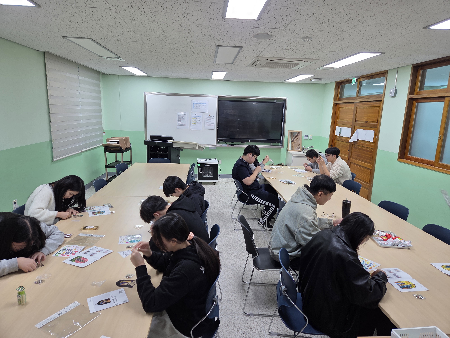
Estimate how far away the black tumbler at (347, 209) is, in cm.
315.9
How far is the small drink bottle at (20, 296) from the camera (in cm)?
164.7
